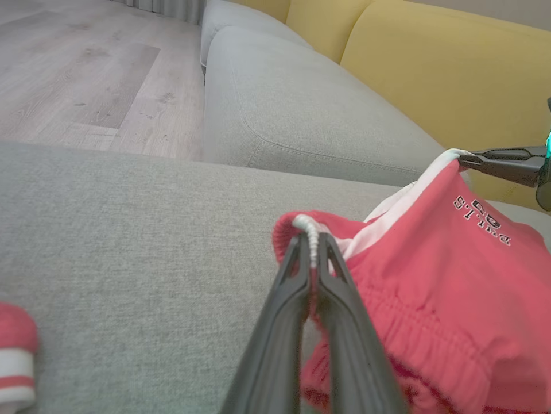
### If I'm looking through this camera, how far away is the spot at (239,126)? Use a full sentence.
From the viewpoint of this photo, the spot at (239,126) is 484 millimetres away.

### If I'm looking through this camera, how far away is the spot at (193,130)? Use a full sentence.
From the viewpoint of this photo, the spot at (193,130) is 1105 millimetres away.

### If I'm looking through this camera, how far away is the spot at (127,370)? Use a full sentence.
From the viewpoint of this photo, the spot at (127,370) is 110 millimetres away.

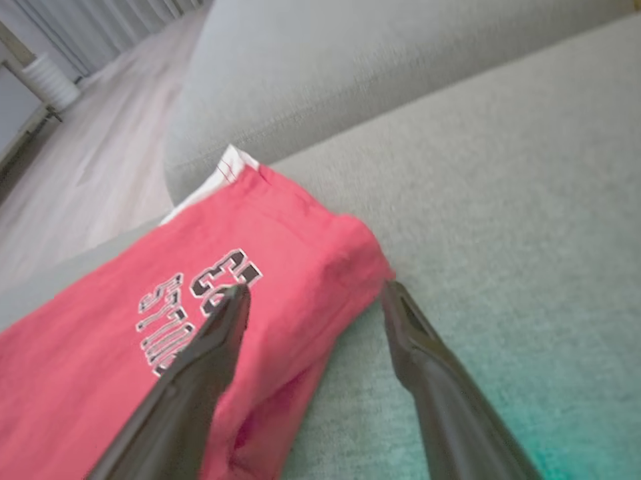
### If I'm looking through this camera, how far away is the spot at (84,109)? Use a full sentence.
From the viewpoint of this photo, the spot at (84,109) is 2320 millimetres away.

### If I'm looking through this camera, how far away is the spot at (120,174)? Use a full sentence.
From the viewpoint of this photo, the spot at (120,174) is 1332 millimetres away.

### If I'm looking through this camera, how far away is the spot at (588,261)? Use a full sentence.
From the viewpoint of this photo, the spot at (588,261) is 110 millimetres away.

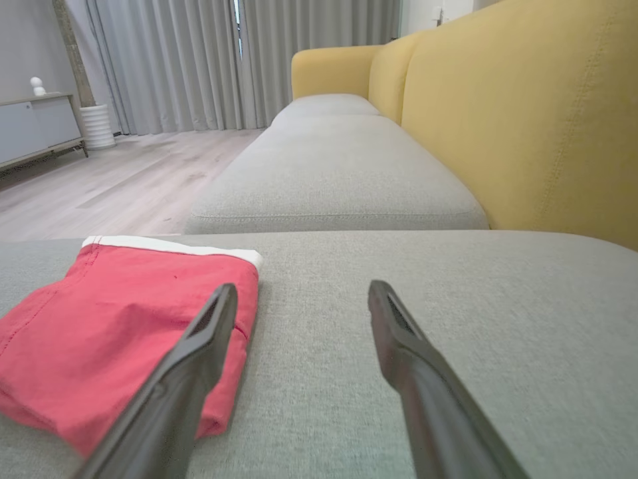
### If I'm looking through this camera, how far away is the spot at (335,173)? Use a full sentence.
From the viewpoint of this photo, the spot at (335,173) is 663 millimetres away.

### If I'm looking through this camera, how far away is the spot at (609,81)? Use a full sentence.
From the viewpoint of this photo, the spot at (609,81) is 430 millimetres away.

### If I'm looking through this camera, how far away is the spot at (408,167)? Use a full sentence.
From the viewpoint of this photo, the spot at (408,167) is 714 millimetres away.

